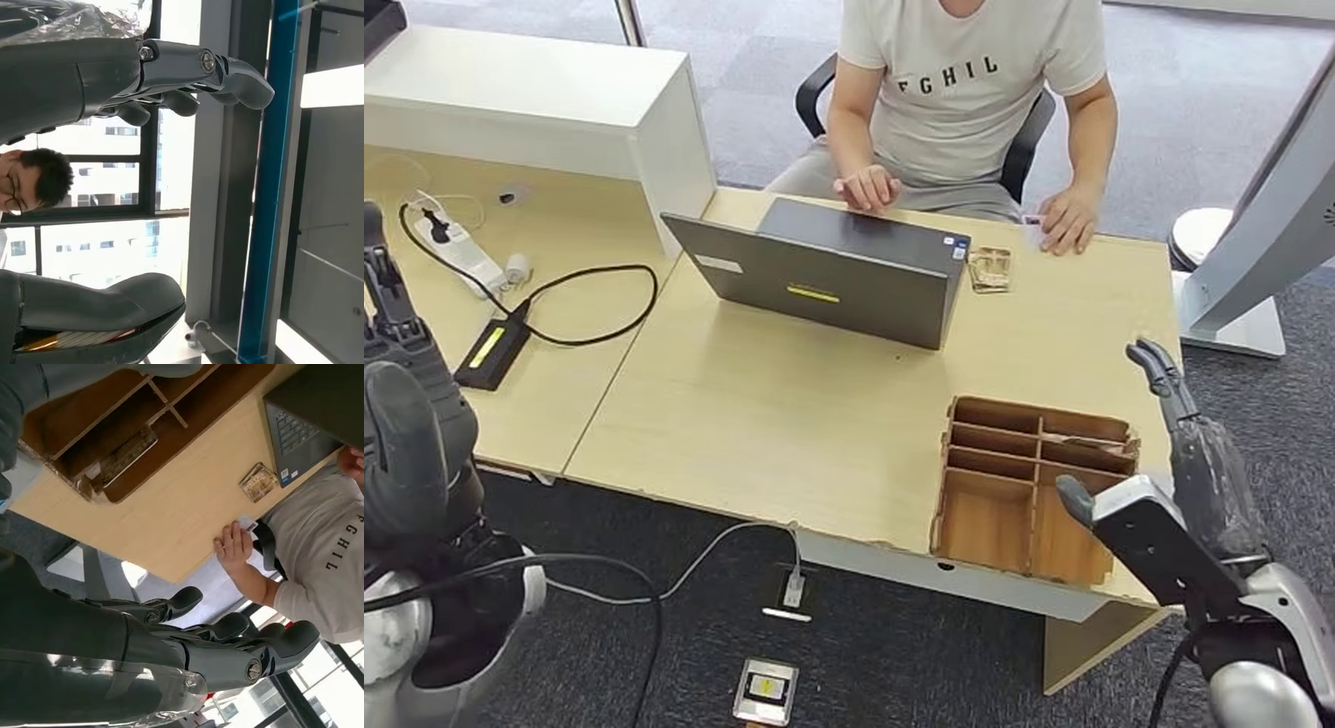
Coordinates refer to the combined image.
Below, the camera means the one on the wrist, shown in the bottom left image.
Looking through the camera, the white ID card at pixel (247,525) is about 29.9 inches away.
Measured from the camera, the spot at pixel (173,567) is 28.9 inches away.
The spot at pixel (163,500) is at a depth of 21.7 inches.
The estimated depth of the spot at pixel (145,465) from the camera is 11.9 inches.
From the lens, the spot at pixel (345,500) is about 37.1 inches away.
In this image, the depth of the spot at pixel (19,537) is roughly 57.7 inches.
